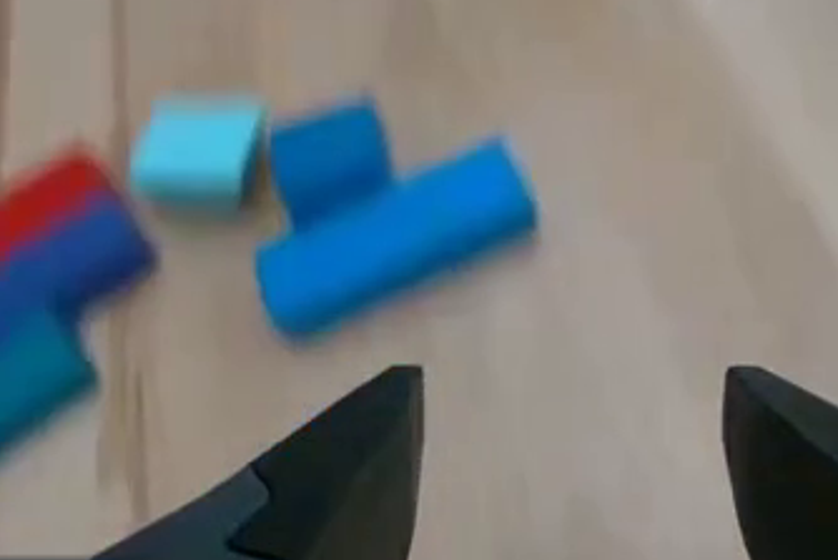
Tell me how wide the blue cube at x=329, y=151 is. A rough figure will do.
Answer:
Looks like 0.03 meters.
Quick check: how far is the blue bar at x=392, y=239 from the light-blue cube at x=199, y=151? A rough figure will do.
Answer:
0.07 meters
